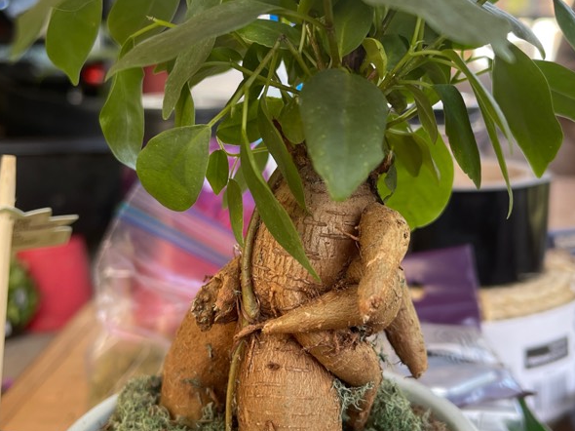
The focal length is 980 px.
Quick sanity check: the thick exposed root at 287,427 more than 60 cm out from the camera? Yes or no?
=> no
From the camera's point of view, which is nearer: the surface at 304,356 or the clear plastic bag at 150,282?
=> the surface at 304,356
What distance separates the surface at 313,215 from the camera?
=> 27.4 cm
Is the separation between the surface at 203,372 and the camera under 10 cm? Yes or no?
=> no
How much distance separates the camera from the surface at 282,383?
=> 27.0 cm
